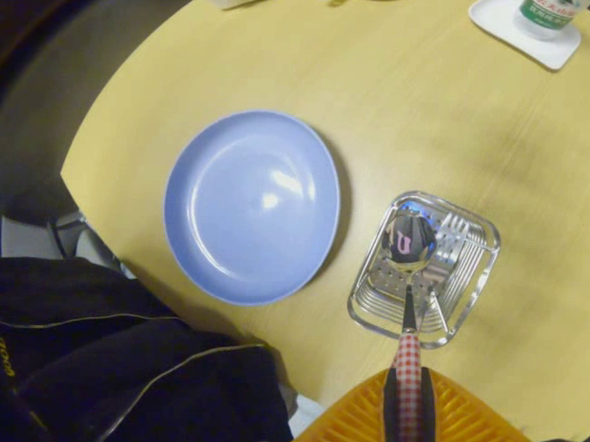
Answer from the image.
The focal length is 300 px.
**Question:** distance from camera to the spot at <581, 389>? [meters] Roughly is fine. Return JSON.
**Answer:** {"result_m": 0.18}

**Question:** Give me the depth of the blue plate at pixel <252, 205>. [meters] Roughly is fine. Return JSON.
**Answer:** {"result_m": 0.32}

**Question:** Which one is closer up, the spot at <503, 144> or the spot at <198, 293>? Return JSON.
**Answer:** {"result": "spot at <503, 144>"}

**Question:** Length of the straight line joining the blue plate at pixel <252, 205> and the spot at <503, 144>? [meters] Roughly is fine. Return JSON.
**Answer:** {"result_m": 0.27}

**Question:** Order the spot at <226, 266> and the spot at <312, 157> by distance to the camera: which is closest? Return JSON.
**Answer:** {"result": "spot at <312, 157>"}

**Question:** Of the spot at <479, 196> and the spot at <212, 335>, which has the smaller depth? Return JSON.
**Answer:** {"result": "spot at <479, 196>"}

